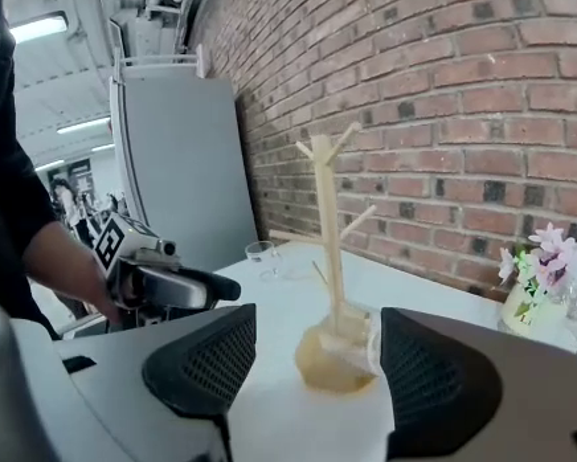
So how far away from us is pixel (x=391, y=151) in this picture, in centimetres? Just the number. 40.9
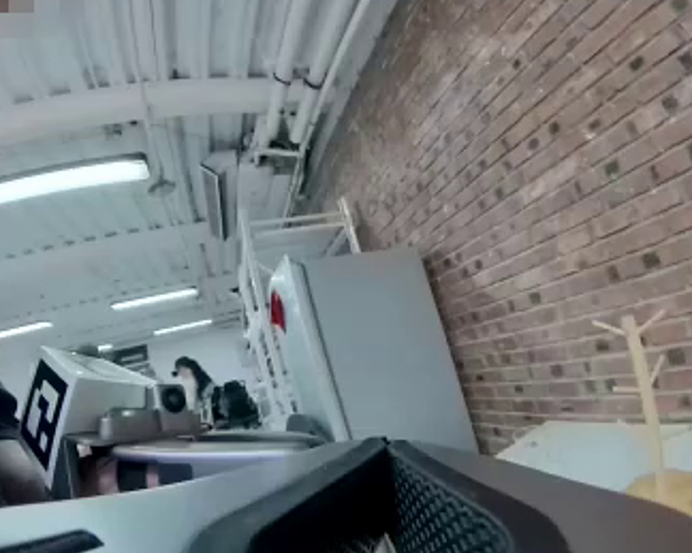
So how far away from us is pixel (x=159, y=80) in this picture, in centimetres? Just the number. 164.9
